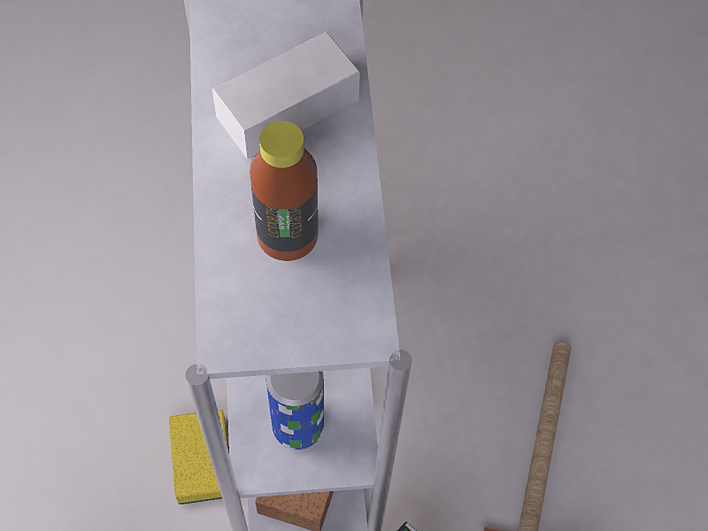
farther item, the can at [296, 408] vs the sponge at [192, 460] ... the sponge
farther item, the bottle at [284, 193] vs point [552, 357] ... point [552, 357]
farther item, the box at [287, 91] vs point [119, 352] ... point [119, 352]
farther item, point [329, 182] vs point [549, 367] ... point [549, 367]
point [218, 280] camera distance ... 84 centimeters
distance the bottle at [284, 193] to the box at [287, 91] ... 14 centimeters
